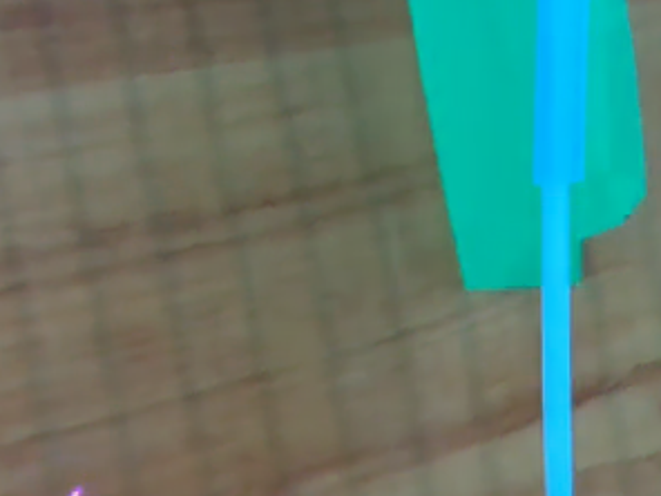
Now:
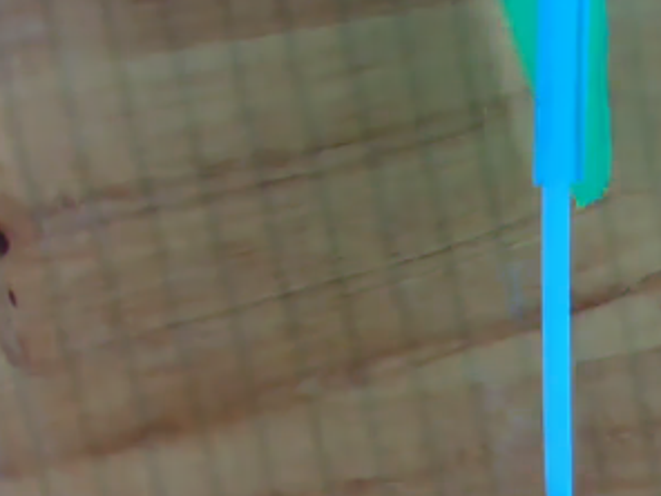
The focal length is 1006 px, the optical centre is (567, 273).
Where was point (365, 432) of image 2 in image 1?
out of view
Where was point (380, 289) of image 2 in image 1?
[313, 385]
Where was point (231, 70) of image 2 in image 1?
[127, 112]
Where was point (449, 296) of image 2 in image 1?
[400, 392]
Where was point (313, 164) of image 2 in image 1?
[230, 229]
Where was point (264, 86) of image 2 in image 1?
[170, 132]
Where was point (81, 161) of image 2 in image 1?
out of view
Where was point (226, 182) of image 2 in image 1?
[116, 251]
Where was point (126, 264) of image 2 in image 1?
out of view
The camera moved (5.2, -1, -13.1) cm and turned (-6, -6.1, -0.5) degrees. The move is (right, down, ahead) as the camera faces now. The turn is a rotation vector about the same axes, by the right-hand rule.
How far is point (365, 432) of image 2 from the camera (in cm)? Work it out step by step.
Match in image 1: out of view, so can't triangulate
Depth ~ 74.4 cm
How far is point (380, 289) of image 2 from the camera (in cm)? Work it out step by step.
Match in image 1: (313, 385)
Lens distortion: small
With the camera's turn undone = (313, 385) rotated by (6, 6.1, 0.5) degrees = (425, 276)
Parallax in x = 425 - 380 = 45 px
Pixels from centre = 425 - 567 = -142 px
Depth = (focal length * move right - pixels from centre * move ahead) / parallax = (1006 * 5.2 - (-142) * (-13.1)) / 45 = (5231.2 - 1860.2) / 45 = 3371 / 45 = 74.9 cm
